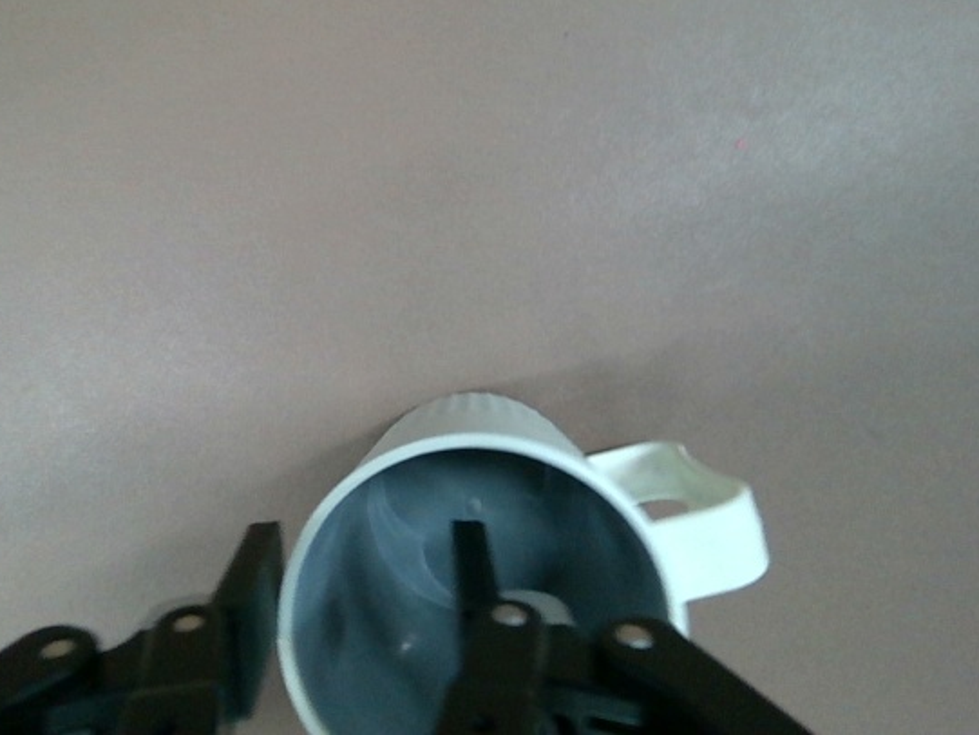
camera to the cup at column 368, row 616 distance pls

0.180 m.

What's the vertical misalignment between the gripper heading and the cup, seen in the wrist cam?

Down by 0.023 m.

